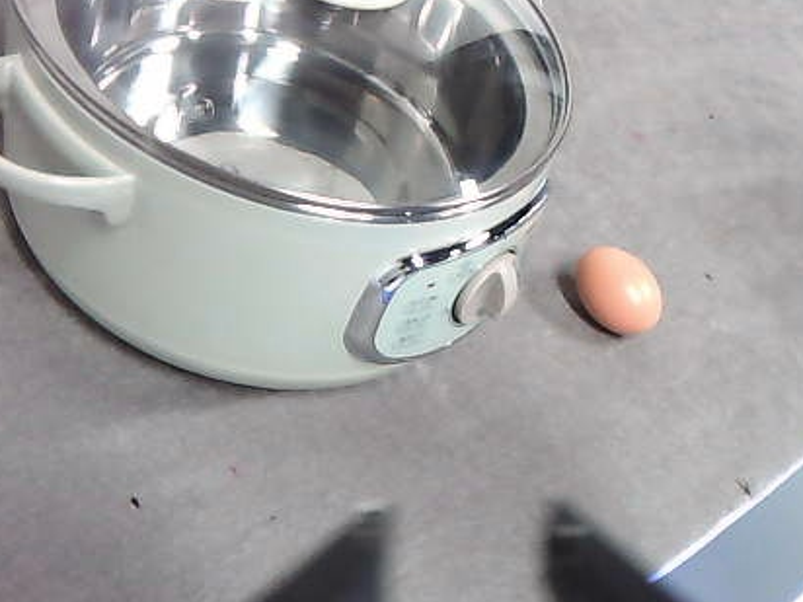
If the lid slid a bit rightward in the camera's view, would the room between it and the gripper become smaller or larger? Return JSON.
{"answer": "smaller"}
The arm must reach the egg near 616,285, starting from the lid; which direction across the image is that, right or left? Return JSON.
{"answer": "right"}
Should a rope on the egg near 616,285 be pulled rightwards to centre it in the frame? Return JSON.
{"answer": "no"}
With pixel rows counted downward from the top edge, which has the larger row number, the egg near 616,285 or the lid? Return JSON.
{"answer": "the egg"}
